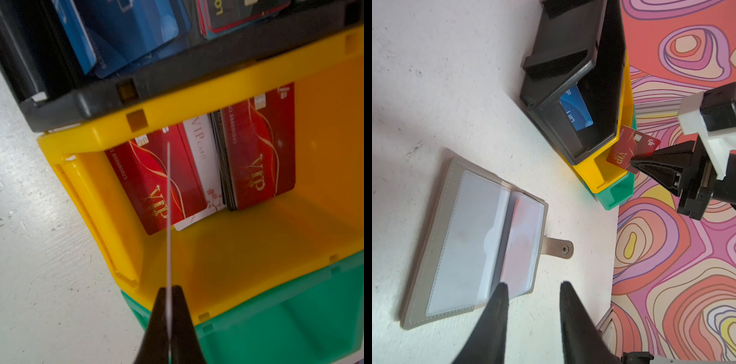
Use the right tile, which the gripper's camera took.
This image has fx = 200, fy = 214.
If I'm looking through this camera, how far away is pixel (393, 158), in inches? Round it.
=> 4 in.
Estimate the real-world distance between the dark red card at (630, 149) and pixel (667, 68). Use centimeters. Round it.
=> 52 cm.
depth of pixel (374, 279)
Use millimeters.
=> 101 mm.
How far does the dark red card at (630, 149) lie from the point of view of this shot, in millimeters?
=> 343 mm.
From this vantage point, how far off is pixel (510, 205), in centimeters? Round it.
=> 20 cm.
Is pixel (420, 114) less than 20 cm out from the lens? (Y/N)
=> Y.
